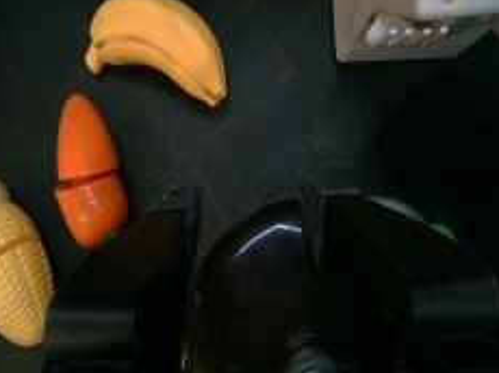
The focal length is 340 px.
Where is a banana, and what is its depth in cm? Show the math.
Position in the image: (159, 31)
Edge pixels: (91, 22), (223, 59)
Size in the image = √((223 - 91)² + (59 - 22)²) = 137 px
Actual size ≈ 8.1 cm
Distance = focal length × actual size / size in the image = 340 × 8.1 / 137 = 20.1 cm
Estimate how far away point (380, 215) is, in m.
0.10
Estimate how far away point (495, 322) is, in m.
0.07
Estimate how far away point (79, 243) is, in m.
0.21
